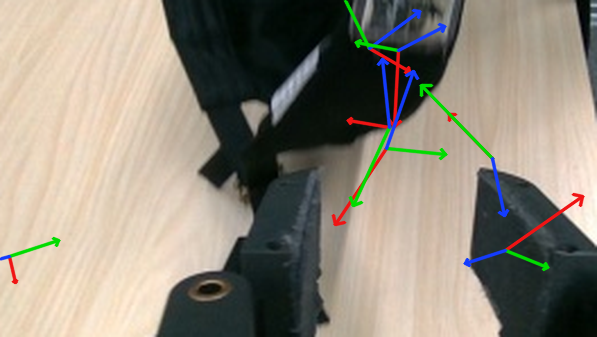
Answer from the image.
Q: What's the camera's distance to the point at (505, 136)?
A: 0.292m
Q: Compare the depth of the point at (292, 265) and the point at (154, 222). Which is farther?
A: the point at (154, 222)
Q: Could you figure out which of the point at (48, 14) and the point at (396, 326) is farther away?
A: the point at (48, 14)
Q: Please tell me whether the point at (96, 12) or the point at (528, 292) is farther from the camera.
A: the point at (96, 12)
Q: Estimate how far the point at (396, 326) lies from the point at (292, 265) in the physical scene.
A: 0.187m
